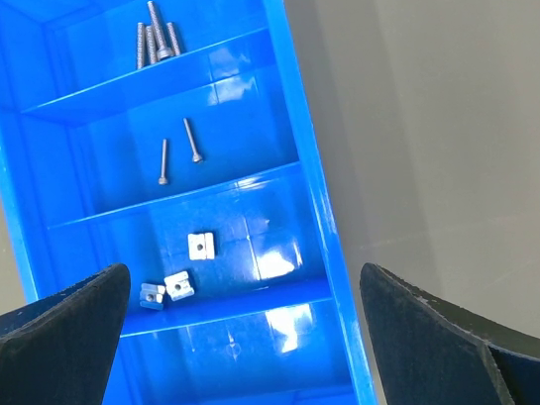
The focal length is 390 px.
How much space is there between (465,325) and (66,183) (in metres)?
0.284

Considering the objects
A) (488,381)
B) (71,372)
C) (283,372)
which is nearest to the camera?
(488,381)

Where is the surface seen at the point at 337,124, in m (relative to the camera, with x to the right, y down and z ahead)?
(0.049, -0.056, 0.286)

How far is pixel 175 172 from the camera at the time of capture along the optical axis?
30.2 centimetres

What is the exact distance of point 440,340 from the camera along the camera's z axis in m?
0.088

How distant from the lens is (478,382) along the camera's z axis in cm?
7.3

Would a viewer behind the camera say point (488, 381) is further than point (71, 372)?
No

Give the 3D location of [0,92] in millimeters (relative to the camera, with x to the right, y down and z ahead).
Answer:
(-176, -72, 247)

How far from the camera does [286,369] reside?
292mm

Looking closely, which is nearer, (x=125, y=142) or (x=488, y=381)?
(x=488, y=381)

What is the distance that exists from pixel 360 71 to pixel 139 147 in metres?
0.177

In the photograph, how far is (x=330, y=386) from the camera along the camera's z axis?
0.285 metres

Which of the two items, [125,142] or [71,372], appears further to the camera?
[125,142]

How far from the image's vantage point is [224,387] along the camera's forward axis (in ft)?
0.987

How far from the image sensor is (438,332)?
89 millimetres

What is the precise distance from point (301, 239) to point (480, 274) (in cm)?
12.5

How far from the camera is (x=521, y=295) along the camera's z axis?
0.267 meters

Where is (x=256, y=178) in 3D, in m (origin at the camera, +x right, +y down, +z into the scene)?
(-0.009, -0.015, 0.249)

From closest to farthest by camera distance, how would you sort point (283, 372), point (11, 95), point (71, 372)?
1. point (71, 372)
2. point (11, 95)
3. point (283, 372)

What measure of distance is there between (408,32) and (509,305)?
0.201 meters

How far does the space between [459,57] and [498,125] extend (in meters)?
0.053

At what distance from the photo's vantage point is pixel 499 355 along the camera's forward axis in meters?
0.068

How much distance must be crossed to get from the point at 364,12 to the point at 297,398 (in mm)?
282
